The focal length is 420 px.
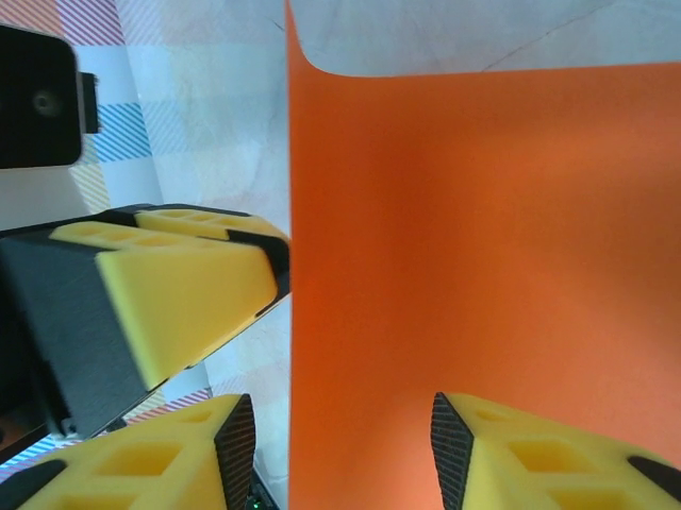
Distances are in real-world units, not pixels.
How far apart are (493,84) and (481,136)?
0.045 feet

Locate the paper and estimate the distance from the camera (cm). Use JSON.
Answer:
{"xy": [479, 235], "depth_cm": 12.6}

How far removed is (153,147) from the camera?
0.613m

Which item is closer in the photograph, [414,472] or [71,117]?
[71,117]

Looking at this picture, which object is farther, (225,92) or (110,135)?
(110,135)

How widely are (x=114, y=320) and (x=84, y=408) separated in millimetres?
33

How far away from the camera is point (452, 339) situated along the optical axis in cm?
14.4

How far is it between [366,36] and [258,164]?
14.0 cm

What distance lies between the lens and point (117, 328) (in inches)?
3.98

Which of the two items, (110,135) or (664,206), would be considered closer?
(664,206)

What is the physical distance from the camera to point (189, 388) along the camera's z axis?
0.787 meters

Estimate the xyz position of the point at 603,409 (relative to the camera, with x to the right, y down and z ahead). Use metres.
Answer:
(0.070, 0.040, 0.107)

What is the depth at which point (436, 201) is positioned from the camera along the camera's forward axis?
0.441 feet

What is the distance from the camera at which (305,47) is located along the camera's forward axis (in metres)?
0.187

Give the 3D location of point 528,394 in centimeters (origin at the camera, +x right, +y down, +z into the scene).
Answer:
(5.9, 4.2, 12.7)

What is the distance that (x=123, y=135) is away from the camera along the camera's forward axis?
2.228ft

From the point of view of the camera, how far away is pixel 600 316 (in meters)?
0.102

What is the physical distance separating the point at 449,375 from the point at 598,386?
5.1cm
